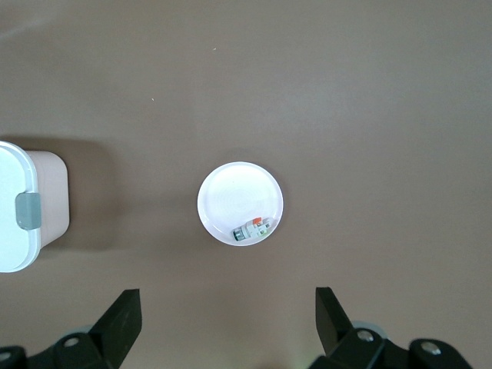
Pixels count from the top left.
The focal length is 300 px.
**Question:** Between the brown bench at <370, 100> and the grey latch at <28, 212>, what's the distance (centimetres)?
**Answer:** Around 68.4 centimetres, point to point.

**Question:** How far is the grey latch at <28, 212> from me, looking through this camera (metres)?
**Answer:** The camera is 0.514 metres from the grey latch at <28, 212>.

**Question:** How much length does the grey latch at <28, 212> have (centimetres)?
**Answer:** 6.7 centimetres.

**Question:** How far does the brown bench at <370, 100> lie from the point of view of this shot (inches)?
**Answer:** 24.4 inches from the camera.

